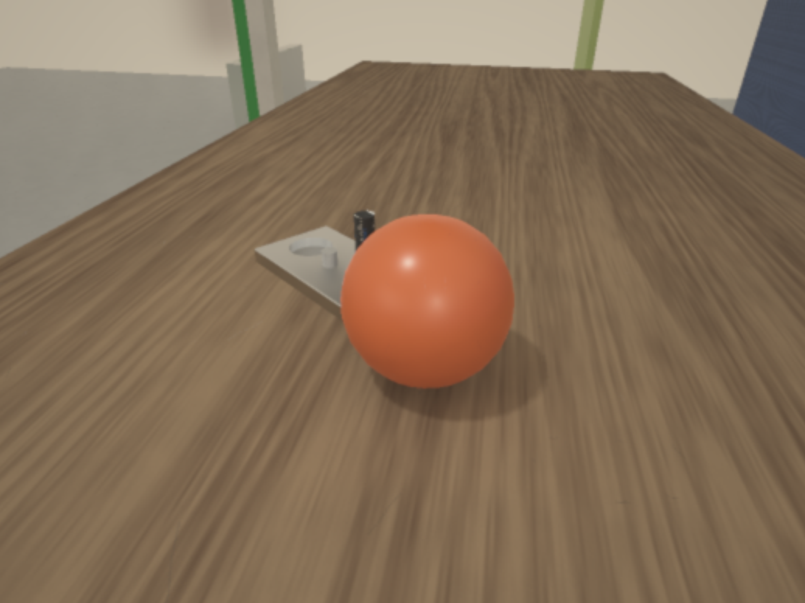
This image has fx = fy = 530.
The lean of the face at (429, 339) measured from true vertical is 9 deg.
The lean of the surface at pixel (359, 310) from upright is 14 deg.
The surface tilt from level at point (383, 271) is 48 deg.
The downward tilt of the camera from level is 31 deg.
